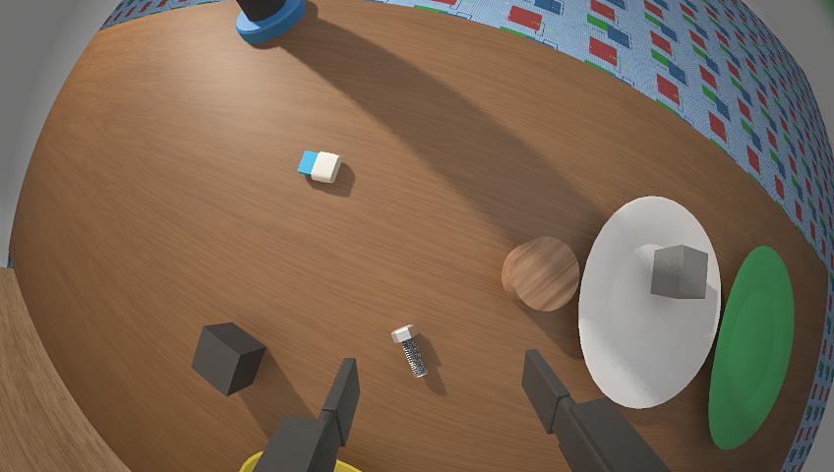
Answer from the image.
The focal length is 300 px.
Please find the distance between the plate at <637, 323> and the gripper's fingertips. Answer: About 186 mm.
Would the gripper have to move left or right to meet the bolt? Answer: The bolt? left.
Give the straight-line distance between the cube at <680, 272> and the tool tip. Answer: Roughly 198 mm.
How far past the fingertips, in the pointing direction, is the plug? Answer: 101 mm ahead.
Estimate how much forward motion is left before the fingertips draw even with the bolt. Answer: Looks like 59 mm.
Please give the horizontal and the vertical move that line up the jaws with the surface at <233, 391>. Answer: 152 mm to the left and 53 mm down to line up with the surface at <233, 391>.
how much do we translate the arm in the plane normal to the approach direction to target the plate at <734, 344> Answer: Move 347 mm to the right and 59 mm down to align with the plate at <734, 344>.
